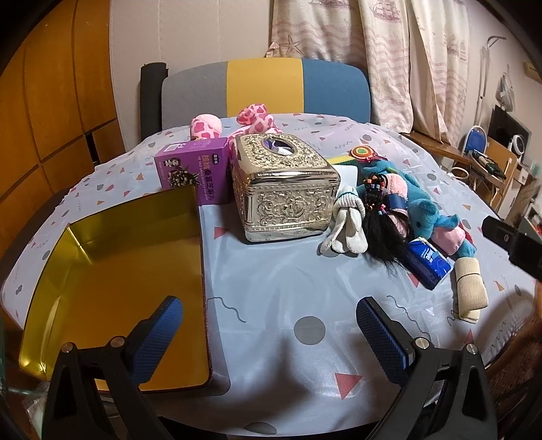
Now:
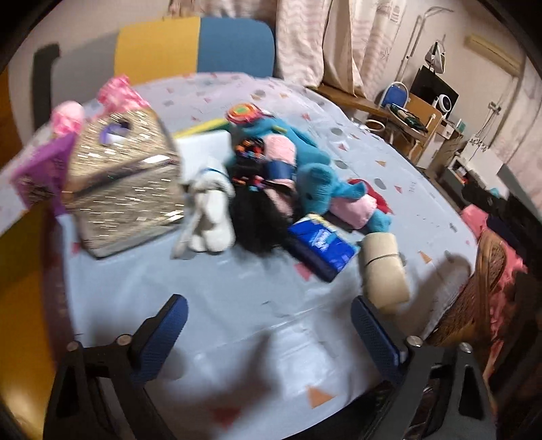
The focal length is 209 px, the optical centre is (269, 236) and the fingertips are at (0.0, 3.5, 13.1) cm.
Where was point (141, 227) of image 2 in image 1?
[297, 224]
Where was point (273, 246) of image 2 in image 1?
[392, 257]
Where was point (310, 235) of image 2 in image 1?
[421, 250]
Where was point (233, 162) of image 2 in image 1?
[363, 191]
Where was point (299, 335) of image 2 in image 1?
[412, 322]
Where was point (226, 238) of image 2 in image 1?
[363, 245]
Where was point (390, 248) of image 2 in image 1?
[475, 268]
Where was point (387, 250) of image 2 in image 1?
[473, 270]
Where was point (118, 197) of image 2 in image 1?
[293, 194]
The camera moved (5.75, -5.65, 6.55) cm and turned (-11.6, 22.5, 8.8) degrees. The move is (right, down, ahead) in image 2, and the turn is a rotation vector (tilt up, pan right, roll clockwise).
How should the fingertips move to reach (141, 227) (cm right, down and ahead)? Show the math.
Match in image 1: (297, 224)
Lens distortion: too large to triangulate
Estimated depth ≈ 18.3 cm
Right of the camera ≈ -12.9 cm
Down from the camera ≈ -1.0 cm
Offset = (right, down, depth) - fingertips = (-12.9, -1.0, 18.3) - (0.0, 3.5, 13.1) = (-12.9, -4.5, 5.2) cm
Between the fingers? no
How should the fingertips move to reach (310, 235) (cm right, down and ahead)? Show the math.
Match in image 1: (421, 250)
Lens distortion: significant, but it mostly cancels in the depth
Without the rotation = (421, 250) rotated by (11.6, -22.5, -8.8) degrees = (318, 194)
Shift in y = 194 - 235 = -41 px
Pixels from centre = 194 - 236 = -42 px
Depth = (focal length · move down - pixels from centre · move ahead) / shift = (209 · (-5.65) - (-42) · 6.55) / (-41) = (-1180.85 - (-275.1)) / (-41) = -905.75 / (-41) = 22.1 cm
Right of the camera = (x - centre x) · depth / focal length = (310 - 269) · 22.1 / 209 = 4.3 cm
Down from the camera = (y - centre y) · depth / focal length = (235 - 236) · 22.1 / 209 = -0.1 cm
Offset = (right, down, depth) - fingertips = (4.3, -0.1, 22.1) - (0.0, 3.5, 13.1) = (4.3, -3.6, 9.0) cm
Between the fingers? no
